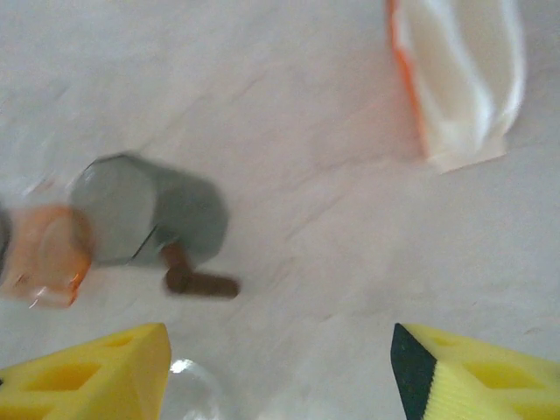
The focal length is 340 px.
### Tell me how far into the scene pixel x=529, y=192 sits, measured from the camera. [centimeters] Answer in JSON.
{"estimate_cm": 24.2}

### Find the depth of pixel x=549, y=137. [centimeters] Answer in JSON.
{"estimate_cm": 24.2}

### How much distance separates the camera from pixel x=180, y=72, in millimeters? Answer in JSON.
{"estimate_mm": 358}

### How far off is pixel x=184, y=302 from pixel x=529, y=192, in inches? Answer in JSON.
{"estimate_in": 11.6}

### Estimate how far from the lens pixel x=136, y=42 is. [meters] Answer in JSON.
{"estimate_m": 0.384}

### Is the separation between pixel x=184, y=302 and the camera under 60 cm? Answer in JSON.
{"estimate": true}

